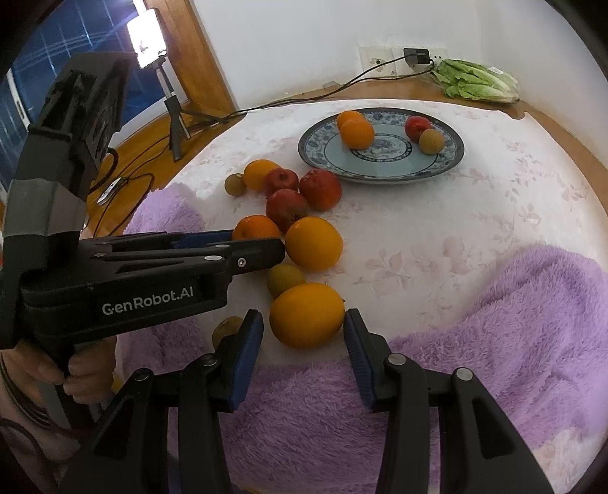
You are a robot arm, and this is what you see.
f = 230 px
| farther from camera (the tripod at (173, 114) vs the spot at pixel (401, 252)) | tripod at (173, 114) |
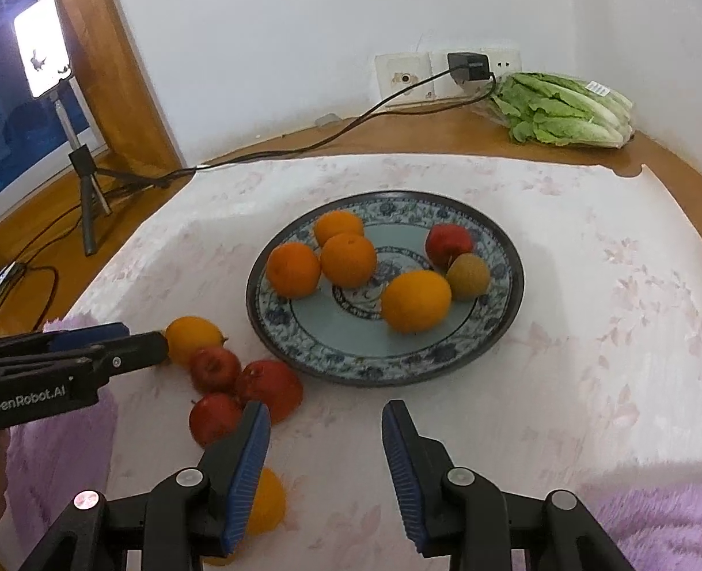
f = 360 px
| farther from camera (the spot at pixel (418, 389) vs the plugged-in charger at (468, 68)) | plugged-in charger at (468, 68) |
